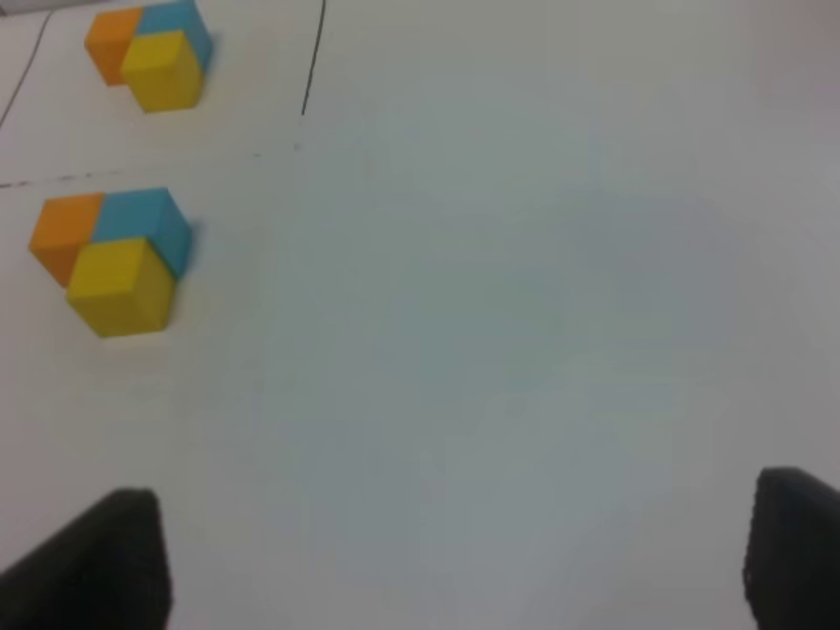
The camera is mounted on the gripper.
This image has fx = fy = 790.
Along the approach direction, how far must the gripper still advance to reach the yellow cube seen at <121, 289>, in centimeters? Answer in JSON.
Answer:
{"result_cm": 29.8}
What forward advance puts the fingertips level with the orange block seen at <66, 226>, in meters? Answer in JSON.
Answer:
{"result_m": 0.352}
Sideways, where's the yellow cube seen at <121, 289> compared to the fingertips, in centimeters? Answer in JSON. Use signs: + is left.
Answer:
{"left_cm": 16.0}
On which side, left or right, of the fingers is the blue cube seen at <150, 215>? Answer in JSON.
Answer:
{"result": "left"}
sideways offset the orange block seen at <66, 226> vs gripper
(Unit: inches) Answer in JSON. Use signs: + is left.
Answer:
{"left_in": 8.2}
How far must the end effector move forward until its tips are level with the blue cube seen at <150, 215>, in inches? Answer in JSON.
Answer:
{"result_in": 13.5}
